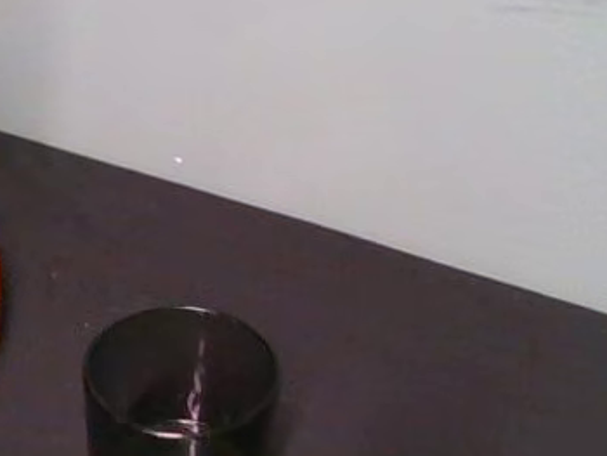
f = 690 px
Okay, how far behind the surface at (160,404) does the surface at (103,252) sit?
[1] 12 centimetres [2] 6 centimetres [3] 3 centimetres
1
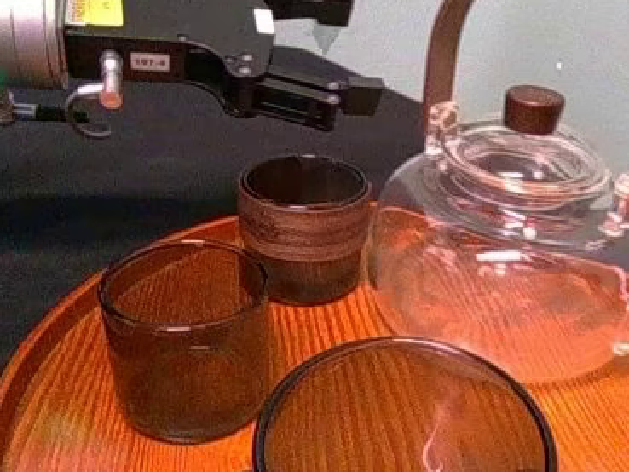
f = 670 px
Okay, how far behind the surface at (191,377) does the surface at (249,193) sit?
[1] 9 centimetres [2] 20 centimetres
1
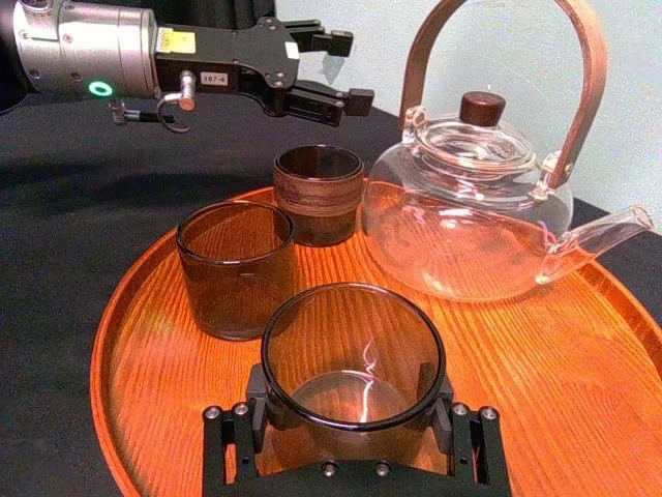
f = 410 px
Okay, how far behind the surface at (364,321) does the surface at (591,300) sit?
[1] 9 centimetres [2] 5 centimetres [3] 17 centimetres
1
